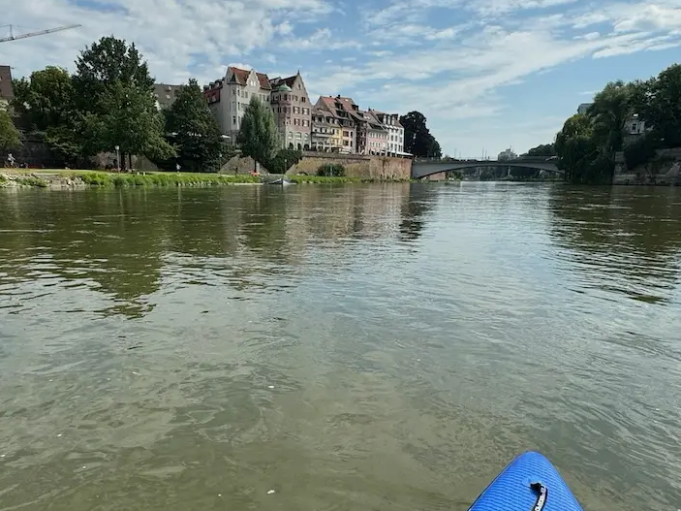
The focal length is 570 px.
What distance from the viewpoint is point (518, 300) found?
39.6ft

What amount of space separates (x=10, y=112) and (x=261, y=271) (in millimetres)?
79655

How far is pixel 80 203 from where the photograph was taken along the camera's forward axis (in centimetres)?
3609

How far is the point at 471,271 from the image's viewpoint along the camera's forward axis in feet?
51.8

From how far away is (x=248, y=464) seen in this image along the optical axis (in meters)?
4.96

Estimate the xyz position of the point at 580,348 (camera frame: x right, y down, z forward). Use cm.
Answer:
(355, 144, 875)

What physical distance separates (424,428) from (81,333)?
5.58 m

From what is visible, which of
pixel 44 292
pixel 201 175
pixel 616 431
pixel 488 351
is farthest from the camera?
pixel 201 175

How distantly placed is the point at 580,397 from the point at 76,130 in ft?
250

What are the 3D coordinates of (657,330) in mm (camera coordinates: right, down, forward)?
(5222, 1306, 9874)

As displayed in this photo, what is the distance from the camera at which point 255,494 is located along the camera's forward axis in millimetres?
4531

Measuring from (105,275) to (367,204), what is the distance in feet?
122

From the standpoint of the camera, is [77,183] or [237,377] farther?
[77,183]

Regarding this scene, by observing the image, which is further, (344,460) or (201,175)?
(201,175)

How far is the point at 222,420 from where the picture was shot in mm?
5827

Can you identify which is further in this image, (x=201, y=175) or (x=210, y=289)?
(x=201, y=175)

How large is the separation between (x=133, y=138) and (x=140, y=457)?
7044 centimetres

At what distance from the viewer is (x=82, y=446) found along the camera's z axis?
5069 mm

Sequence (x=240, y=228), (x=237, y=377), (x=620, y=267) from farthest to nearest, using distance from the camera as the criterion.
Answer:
(x=240, y=228) > (x=620, y=267) > (x=237, y=377)

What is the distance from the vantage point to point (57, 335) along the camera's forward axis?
835 cm

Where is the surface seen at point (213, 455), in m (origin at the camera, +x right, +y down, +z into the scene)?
(-1.20, 1.87, 5.09)

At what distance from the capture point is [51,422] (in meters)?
5.51

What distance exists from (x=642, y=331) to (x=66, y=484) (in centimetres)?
903
